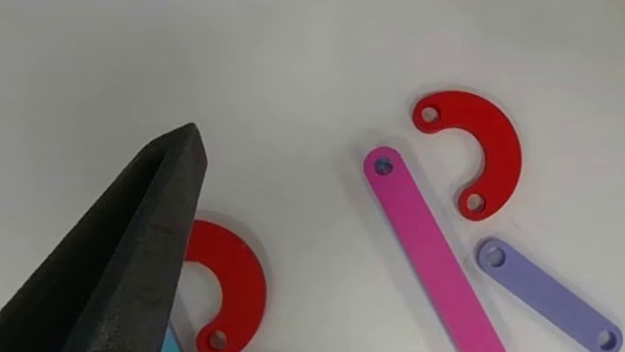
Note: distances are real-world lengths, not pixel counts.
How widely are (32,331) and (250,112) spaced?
26.9 cm

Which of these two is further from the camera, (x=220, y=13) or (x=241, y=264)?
(x=220, y=13)

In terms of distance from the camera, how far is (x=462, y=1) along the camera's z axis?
1.156 feet

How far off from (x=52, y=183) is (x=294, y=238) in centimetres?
11.9

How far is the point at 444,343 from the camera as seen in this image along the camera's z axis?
331 millimetres

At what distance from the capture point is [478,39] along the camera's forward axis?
349mm

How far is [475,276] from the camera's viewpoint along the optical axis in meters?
0.335

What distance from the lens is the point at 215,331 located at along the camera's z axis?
1.090ft

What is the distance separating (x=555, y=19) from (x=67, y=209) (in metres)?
0.268

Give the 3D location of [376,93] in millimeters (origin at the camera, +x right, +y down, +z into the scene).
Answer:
(34, -43, 348)

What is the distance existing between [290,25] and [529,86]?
12.9 cm

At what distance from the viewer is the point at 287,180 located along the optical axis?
344mm

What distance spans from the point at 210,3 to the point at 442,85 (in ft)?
0.415

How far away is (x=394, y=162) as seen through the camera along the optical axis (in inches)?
13.01

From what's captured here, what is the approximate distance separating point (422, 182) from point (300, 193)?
6.2 cm

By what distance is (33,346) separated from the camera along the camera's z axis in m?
0.085

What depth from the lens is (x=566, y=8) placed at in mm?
350

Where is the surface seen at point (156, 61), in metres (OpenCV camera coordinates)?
(-0.076, -0.058, 0.355)

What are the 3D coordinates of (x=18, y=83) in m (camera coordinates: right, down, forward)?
(-0.142, -0.046, 0.356)
